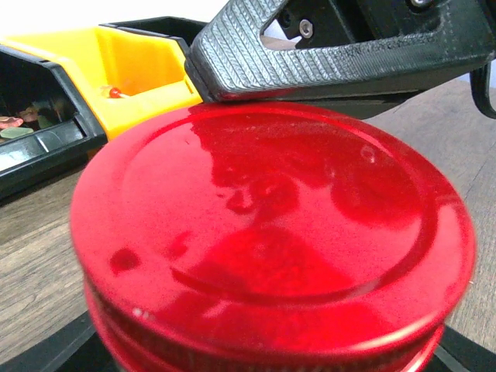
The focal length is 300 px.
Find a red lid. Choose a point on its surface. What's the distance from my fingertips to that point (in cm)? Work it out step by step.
Where the fingertips would meet: pixel (253, 299), depth: about 9.5 cm
Red lid: pixel (274, 234), depth: about 4.9 cm
Ahead = object depth - fingertip depth = 4.9 - 9.5 = -4.6 cm
Right of the fingertips: about 0.3 cm
Down from the fingertips: about -2.7 cm
Straight-line distance = sqrt(ahead^2 + right^2 + down^2) = sqrt((-4.6)^2 + 0.3^2 + (-2.7)^2) = 5.3 cm
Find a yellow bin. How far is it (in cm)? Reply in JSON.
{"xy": [102, 58], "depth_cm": 39.8}
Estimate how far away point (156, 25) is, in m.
0.454
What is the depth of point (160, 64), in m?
0.338
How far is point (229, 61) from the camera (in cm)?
7.3
